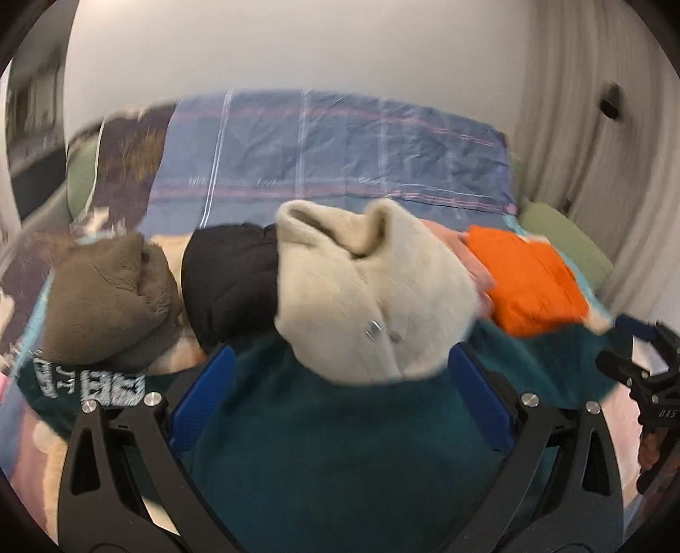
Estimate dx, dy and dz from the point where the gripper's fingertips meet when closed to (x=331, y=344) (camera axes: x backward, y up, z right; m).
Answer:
(-0.131, -0.040, -0.008)

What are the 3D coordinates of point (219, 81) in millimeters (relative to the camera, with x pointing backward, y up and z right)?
(-807, 809, -513)

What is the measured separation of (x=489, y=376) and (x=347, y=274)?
0.690 feet

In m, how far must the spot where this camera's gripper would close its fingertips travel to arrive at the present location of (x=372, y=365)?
0.164

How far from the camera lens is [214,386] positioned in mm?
89

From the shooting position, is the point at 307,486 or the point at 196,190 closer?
the point at 307,486

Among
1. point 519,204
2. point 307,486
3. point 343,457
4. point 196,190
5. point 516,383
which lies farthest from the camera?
point 519,204

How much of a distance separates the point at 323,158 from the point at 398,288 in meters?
0.743

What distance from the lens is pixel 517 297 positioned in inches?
14.50

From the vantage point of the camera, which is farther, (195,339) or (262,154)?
(262,154)

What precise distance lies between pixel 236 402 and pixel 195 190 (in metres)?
0.772

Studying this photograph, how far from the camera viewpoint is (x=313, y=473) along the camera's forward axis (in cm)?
19.9

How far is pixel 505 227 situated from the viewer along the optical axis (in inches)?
36.58

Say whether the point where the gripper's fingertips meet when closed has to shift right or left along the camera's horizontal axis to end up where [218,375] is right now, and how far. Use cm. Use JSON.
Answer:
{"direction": "left", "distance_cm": 5.0}

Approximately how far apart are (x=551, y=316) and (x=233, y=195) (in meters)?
0.927

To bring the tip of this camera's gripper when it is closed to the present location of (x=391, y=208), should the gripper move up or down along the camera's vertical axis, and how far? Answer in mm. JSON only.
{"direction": "up", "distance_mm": 108}

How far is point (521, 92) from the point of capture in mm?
998

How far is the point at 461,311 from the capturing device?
0.307m

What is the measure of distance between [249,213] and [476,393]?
825 mm

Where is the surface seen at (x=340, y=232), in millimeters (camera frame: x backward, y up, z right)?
(-343, 51, 1)

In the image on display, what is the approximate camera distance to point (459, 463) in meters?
0.208

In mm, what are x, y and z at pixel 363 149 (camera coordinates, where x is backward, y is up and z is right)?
(-899, 452, 91)

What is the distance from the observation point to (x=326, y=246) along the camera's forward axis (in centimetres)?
30.2

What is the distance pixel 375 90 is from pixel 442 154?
0.423m

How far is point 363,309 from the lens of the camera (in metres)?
0.266

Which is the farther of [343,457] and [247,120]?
[247,120]

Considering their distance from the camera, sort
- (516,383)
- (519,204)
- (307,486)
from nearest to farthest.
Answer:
(307,486), (516,383), (519,204)
